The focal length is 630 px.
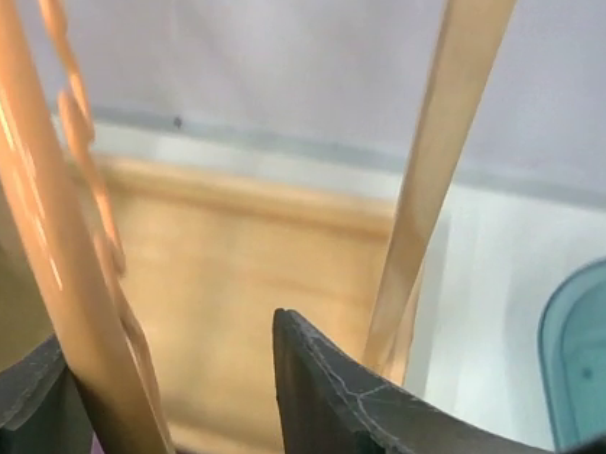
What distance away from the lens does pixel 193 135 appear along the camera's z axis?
66.4 centimetres

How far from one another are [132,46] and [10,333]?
0.294 meters

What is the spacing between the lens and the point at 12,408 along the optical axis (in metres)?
0.080

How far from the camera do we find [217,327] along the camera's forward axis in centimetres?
54.9

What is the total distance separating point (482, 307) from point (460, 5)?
0.420m

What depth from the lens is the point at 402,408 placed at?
0.090m

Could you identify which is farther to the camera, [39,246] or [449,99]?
[449,99]

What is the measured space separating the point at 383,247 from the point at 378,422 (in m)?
0.502

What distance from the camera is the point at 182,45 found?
577mm

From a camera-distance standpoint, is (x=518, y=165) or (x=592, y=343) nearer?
(x=592, y=343)

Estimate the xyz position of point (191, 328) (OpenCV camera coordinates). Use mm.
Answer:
(-100, 91, 547)

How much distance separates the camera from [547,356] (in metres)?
0.459

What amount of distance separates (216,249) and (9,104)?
19.55 inches

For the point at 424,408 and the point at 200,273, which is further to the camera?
the point at 200,273

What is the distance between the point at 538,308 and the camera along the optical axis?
565mm

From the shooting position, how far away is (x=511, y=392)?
52.9 cm

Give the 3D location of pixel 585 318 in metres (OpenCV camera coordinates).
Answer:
(0.205, 0.069, 0.501)

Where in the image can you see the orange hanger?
(16, 119)
